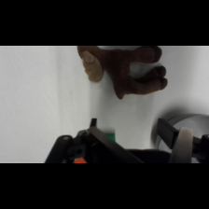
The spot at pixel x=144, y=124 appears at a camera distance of 0.313 metres.
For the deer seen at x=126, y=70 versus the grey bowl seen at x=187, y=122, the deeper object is the grey bowl.
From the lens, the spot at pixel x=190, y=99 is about 0.292 metres away.
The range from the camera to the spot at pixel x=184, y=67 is 0.277 metres.
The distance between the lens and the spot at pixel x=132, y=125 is 0.315 metres.
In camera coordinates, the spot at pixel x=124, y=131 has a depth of 0.320 metres.
